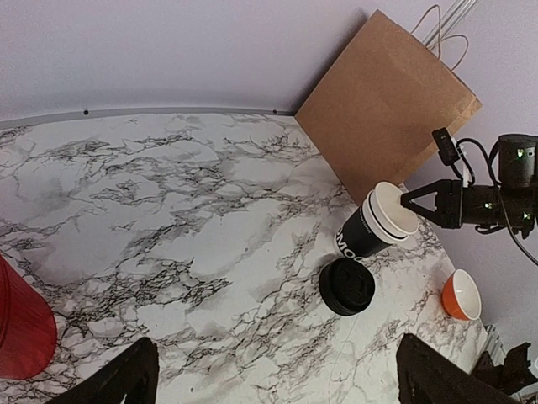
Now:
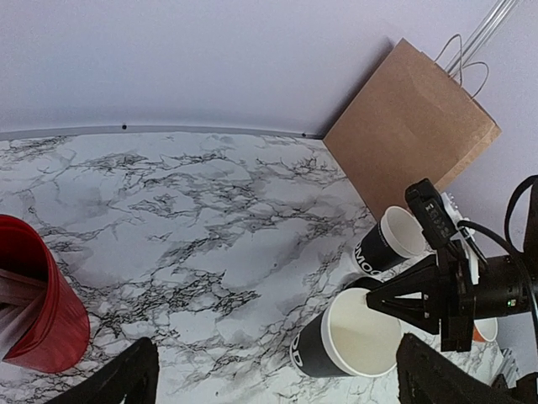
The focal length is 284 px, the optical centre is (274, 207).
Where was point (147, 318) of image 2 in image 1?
[114, 314]
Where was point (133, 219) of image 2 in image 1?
[95, 209]
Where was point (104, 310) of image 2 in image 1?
[70, 309]
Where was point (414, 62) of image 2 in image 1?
[390, 34]
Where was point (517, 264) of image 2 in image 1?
moved
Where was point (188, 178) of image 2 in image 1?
[152, 161]
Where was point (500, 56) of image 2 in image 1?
[480, 30]
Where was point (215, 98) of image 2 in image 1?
[179, 76]
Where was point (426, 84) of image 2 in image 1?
[402, 56]
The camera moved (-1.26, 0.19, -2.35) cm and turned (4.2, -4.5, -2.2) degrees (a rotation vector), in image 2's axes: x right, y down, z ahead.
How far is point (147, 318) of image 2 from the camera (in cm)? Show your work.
Same point in image 1: (114, 314)
Lens distortion: too large to triangulate
Depth by eye ≈ 29.3 cm
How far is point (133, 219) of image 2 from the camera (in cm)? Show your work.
Same point in image 1: (95, 209)
Lens distortion: too large to triangulate
Depth by eye ≈ 35.9 cm
